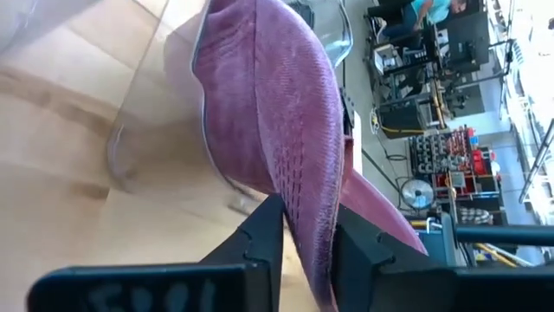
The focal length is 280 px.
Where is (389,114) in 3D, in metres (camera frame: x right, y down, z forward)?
(1.584, -0.634, 4.037)

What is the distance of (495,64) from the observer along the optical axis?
12.976 feet

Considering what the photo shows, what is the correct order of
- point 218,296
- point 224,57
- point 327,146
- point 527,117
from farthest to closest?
1. point 527,117
2. point 224,57
3. point 327,146
4. point 218,296

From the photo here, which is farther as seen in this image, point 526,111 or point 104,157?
point 526,111

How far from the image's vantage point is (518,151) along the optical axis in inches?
149.62

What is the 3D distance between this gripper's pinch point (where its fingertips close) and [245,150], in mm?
55

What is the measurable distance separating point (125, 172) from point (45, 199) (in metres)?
0.047

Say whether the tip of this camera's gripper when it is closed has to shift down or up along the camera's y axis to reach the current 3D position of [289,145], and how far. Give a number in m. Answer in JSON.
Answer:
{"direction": "up", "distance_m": 0.023}

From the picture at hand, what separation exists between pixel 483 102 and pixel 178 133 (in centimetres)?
497.8

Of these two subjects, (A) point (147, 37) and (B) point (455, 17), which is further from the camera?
(B) point (455, 17)

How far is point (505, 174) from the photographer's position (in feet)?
12.514

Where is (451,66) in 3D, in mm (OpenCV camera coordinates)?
(2219, -1192, 3582)

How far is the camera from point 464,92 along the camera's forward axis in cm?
417.6

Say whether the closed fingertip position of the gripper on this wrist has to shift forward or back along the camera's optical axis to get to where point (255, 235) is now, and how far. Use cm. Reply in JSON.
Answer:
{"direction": "back", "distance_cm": 3.8}

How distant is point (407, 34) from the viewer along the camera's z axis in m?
3.631

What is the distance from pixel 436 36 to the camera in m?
3.566

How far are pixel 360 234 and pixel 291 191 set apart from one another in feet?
0.080

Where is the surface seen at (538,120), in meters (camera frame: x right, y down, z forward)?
(3.491, -0.509, 3.730)

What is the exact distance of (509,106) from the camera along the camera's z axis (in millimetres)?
3928

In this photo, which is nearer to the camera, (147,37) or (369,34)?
(147,37)

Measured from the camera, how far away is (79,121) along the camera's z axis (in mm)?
171

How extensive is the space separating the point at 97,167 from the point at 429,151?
474.7 centimetres

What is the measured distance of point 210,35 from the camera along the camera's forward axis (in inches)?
5.51

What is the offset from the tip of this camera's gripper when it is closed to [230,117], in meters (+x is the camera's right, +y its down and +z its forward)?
(-0.035, -0.040, 0.034)

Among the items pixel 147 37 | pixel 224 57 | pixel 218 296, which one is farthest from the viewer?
pixel 147 37

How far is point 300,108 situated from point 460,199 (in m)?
4.553

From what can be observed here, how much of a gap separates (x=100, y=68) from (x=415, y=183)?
15.498 feet
